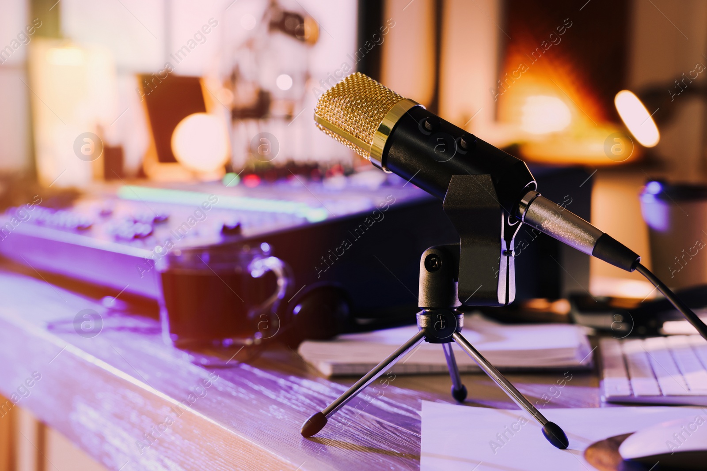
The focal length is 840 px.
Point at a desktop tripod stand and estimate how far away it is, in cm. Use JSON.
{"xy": [450, 292], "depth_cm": 56.1}
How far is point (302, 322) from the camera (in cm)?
73.8
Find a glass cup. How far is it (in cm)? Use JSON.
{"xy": [221, 294], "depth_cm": 73.6}
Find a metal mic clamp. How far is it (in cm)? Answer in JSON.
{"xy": [482, 241], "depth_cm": 54.4}
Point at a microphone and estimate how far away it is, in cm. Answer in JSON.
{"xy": [450, 156], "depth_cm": 55.0}
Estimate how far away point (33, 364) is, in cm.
81.1
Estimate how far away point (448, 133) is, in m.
0.557
